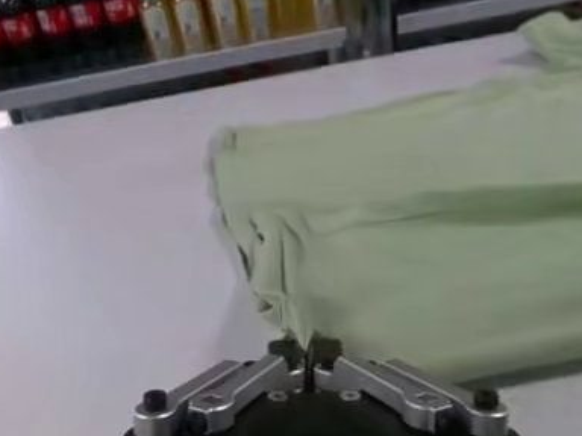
As the crow flies, the surface at column 17, row 79 to the shirt at column 516, row 197 is 110.3 cm.
Of the two, the surface at column 211, row 58 and the shirt at column 516, row 197, the one nearest the camera is the shirt at column 516, row 197.
Of the surface at column 493, row 326 and the surface at column 123, row 108, the one with the larger depth is the surface at column 123, row 108.
The estimated distance from the surface at column 14, row 62 to the surface at column 123, row 108 is 64.3 cm.
Along the camera's viewing axis, the surface at column 102, row 31 is 105.3 cm out.
